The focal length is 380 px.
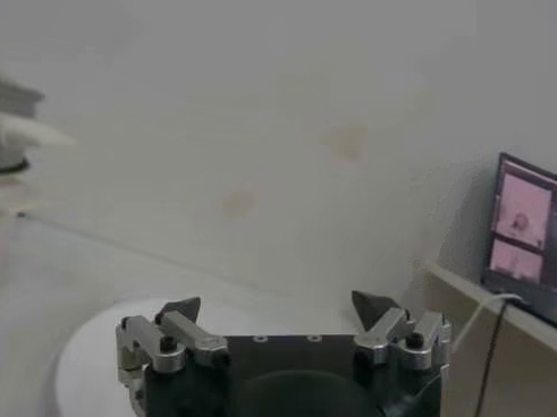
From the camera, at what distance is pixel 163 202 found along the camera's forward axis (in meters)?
0.66

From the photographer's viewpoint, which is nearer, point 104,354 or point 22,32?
point 104,354

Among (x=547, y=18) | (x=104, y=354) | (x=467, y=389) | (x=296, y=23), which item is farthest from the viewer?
(x=547, y=18)

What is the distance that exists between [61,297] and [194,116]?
0.36 metres

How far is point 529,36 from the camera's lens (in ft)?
2.38

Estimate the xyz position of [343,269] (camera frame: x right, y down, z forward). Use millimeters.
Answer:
(126, 119, 736)

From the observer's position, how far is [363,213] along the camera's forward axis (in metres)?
0.73

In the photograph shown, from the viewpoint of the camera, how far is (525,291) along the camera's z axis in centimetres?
68.5

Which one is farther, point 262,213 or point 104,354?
point 262,213

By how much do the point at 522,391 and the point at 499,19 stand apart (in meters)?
0.63

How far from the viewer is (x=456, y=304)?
0.66 metres

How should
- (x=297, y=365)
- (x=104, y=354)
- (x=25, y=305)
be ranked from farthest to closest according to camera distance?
(x=25, y=305) → (x=104, y=354) → (x=297, y=365)

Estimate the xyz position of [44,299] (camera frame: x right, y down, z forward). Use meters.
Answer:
(-0.271, 0.106, 0.416)

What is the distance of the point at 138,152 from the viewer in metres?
0.64

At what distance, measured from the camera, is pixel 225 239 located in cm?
69.0

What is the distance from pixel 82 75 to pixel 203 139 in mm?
226

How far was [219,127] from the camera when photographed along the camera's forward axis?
660 millimetres

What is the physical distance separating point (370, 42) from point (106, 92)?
47.1 cm

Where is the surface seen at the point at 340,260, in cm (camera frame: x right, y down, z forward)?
(12.1, 10.1, 73.3)

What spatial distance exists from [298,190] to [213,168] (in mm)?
162

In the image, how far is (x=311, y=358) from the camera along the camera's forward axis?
0.15m

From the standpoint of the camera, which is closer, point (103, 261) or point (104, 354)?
point (104, 354)

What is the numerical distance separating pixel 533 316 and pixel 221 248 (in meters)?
0.50
